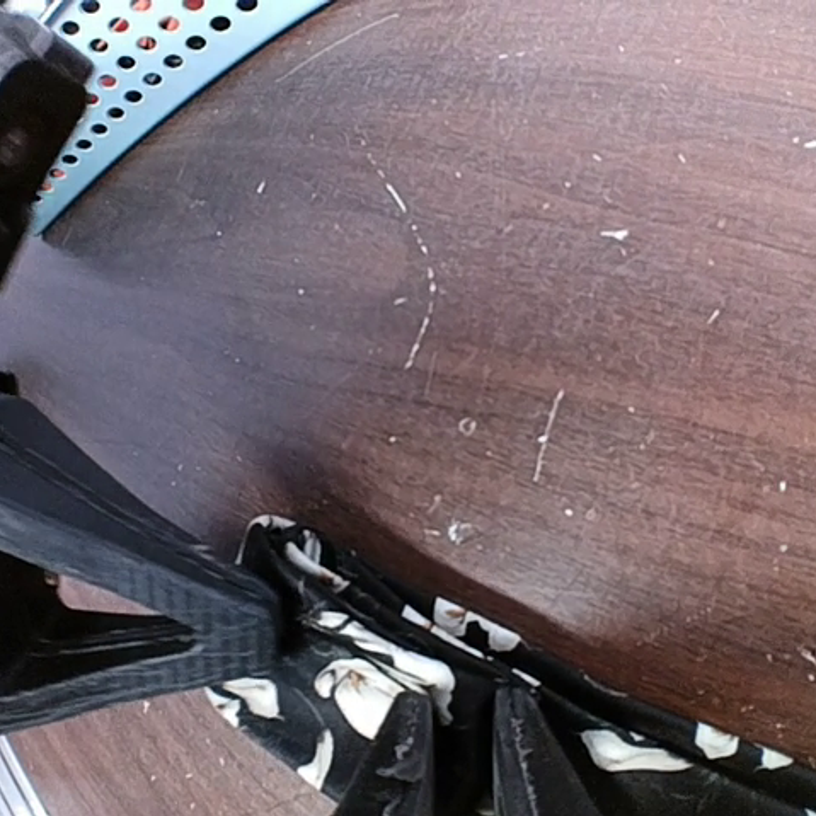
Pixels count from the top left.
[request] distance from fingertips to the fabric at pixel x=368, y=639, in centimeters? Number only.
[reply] 2.2
